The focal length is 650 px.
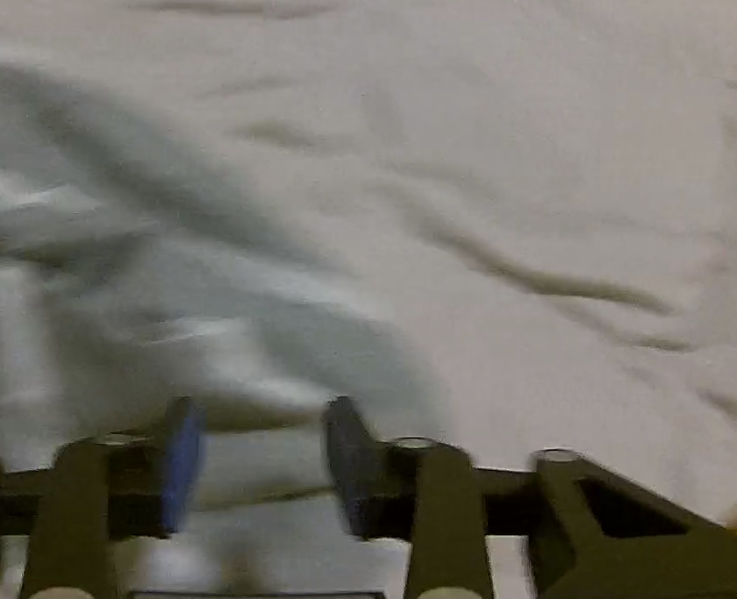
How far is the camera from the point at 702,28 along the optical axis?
550mm

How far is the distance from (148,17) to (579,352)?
1.042ft

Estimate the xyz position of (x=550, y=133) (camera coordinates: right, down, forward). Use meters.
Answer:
(0.124, -0.107, 0.409)

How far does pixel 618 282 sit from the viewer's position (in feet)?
1.23

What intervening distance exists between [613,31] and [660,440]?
342mm

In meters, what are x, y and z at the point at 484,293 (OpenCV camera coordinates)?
(0.062, -0.003, 0.341)

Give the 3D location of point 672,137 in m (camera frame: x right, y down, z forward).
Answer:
(0.246, -0.122, 0.459)

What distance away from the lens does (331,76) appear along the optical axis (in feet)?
1.21

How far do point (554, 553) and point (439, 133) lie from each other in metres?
0.33

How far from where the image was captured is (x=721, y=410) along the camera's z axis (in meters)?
0.37

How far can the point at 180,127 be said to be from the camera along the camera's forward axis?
319 millimetres

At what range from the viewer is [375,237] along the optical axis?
1.085 feet

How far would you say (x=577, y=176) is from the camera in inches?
15.76

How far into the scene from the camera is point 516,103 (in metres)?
0.41

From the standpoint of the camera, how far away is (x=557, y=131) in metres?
0.41

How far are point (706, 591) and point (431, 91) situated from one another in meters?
0.37

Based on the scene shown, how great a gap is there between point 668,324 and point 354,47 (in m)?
0.27

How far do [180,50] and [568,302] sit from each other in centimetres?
26.6
